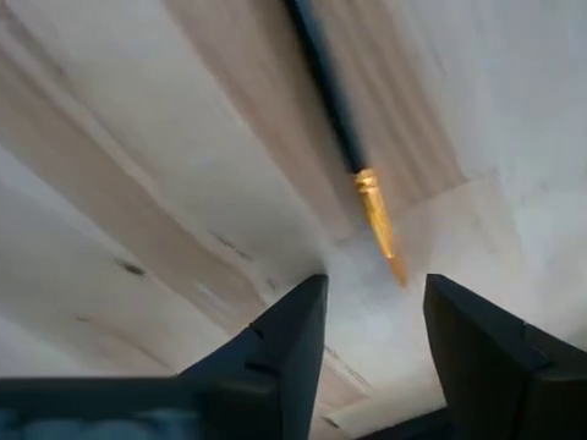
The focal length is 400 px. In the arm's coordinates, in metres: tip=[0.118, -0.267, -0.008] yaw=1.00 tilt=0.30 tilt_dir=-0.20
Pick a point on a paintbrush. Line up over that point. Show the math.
Paintbrush: pixel (340, 135)
Where the gripper would land: (379, 282)
Offset right in the picture ≈ -0.011 m
Offset up in the picture ≈ 0.045 m
Picture right, in the arm's axes = (cos(yaw), sin(yaw)) = (cos(1.00), sin(1.00)) = (0.540, 0.841)
Picture up, in the arm's axes = (-sin(yaw), cos(yaw)) = (-0.841, 0.540)
Move = offset right × picture right + offset up × picture up = -0.011 × (0.540, 0.841) + 0.045 × (-0.841, 0.540) = (-0.044, 0.015) m
Target = tip + move = (0.118, -0.267) + (-0.044, 0.015) = (0.074, -0.252) m
Length of the move = √((-0.044)² + 0.015²) = 0.046 m
Already lined up (within 0.02 m)? 0.046 ≥ 0.02, so no
